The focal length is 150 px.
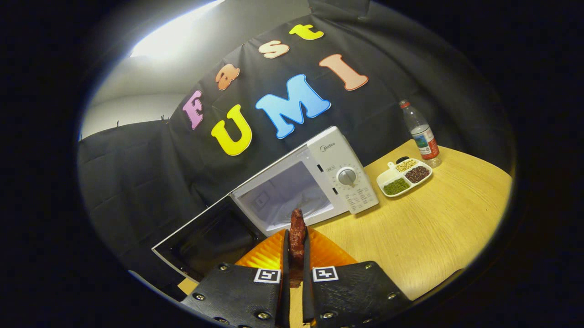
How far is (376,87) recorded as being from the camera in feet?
1.832

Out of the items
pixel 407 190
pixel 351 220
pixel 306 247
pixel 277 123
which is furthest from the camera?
pixel 277 123

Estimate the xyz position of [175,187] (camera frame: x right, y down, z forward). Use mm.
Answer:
(-872, 141, 816)

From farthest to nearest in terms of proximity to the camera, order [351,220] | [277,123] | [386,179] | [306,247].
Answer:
[277,123] > [386,179] > [351,220] > [306,247]

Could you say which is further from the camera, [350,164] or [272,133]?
[272,133]

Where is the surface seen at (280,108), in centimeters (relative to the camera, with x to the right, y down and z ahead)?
(-8.4, -36.5, 71.3)

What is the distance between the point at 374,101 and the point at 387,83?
0.509ft

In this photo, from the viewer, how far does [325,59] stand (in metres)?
0.583

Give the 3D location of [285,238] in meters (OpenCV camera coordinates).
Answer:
(-0.009, 0.064, 0.111)

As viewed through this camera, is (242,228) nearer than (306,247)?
No

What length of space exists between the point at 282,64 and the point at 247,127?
483mm

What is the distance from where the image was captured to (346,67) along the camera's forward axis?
0.569 m

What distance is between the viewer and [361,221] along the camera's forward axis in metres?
0.307

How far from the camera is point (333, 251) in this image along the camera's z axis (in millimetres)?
89

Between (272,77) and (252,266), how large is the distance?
90.6 cm

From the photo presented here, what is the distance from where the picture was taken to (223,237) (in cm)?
32.1

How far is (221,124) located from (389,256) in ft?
3.391

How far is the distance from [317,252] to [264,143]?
755 millimetres

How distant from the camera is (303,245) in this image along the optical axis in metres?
0.101

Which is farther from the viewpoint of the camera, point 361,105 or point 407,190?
point 361,105

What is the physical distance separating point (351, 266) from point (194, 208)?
3.693 ft

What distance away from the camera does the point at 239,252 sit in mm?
326

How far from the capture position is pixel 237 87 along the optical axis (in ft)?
2.441
